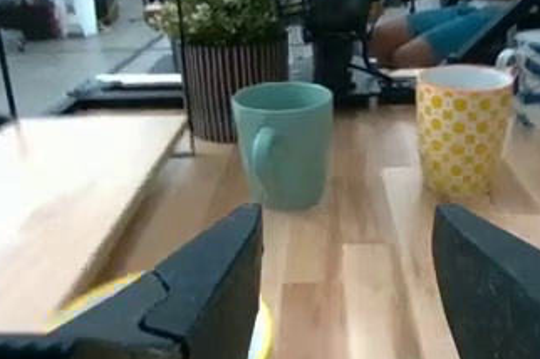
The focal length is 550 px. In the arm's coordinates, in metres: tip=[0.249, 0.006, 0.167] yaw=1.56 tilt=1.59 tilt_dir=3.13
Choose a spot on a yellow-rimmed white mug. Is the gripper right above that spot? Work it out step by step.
Yellow-rimmed white mug: at (463, 93)
Spot straight below the gripper: below the picture
Offset right in the picture ≈ 0.120 m
Offset up in the picture ≈ 0.348 m
Picture right, in the arm's axes = (cos(yaw), sin(yaw)) = (cos(1.56), sin(1.56)) = (0.011, 1.000)
Picture up, in the arm's axes = (-sin(yaw), cos(yaw)) = (-1.000, 0.011)
Move = offset right × picture right + offset up × picture up = 0.120 × (0.011, 1.000) + 0.348 × (-1.000, 0.011) = (-0.347, 0.124) m
New position = tip + move = (0.249, 0.006) + (-0.347, 0.124) = (-0.098, 0.130) m
Distance to move = √((-0.347)² + 0.124²) = 0.368 m
Lined up (within 0.02 m)? 0.368 ≥ 0.02, so no
